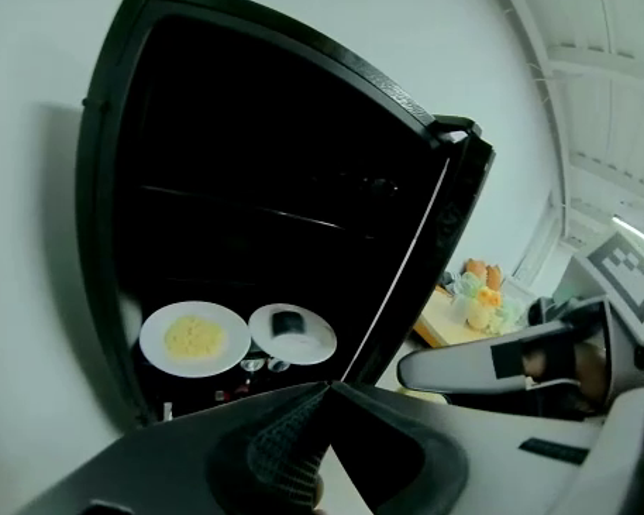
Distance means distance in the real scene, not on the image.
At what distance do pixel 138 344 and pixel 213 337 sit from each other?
0.331 feet

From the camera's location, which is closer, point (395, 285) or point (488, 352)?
point (488, 352)

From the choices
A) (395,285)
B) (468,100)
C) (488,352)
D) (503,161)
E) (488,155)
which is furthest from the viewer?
(503,161)

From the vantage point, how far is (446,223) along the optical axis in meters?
0.26

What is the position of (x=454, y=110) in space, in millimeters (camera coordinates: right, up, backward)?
(696, 802, -923)

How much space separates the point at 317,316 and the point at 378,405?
0.33m

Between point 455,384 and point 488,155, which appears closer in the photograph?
point 455,384

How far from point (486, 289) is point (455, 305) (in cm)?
10.0

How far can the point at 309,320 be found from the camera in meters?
0.37

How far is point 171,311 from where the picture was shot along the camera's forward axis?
0.920 ft

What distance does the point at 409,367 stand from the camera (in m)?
0.12

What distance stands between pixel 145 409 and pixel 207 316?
7.18 inches

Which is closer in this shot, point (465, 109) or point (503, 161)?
point (465, 109)

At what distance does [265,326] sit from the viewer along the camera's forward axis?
331mm

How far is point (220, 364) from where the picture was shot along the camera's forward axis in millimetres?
234

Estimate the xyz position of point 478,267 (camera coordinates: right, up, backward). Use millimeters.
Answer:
(1407, -64, -1663)

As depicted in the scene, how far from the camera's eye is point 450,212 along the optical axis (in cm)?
25.1

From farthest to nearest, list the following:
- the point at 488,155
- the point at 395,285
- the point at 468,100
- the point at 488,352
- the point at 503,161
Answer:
the point at 503,161, the point at 468,100, the point at 395,285, the point at 488,155, the point at 488,352

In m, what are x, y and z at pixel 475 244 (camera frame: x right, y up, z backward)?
(1.345, 0.136, -1.637)

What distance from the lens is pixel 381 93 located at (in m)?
0.19

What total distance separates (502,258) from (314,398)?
9.989 ft

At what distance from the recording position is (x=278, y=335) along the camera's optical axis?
31.8cm

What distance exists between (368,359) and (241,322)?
21.6 cm
